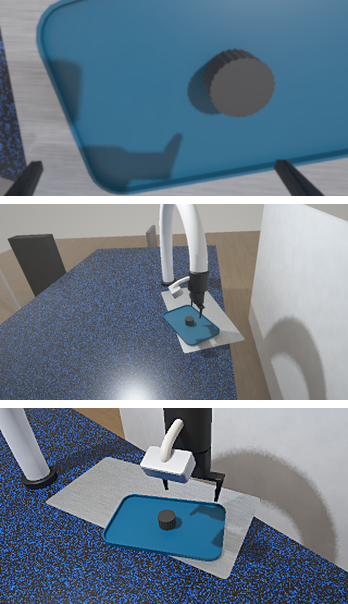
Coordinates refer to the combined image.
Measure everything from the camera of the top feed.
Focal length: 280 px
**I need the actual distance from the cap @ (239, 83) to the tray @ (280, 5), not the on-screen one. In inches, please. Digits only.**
2.2

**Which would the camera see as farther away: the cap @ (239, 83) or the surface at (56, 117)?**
surface at (56, 117)

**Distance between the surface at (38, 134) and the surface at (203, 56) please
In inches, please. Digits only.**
5.6

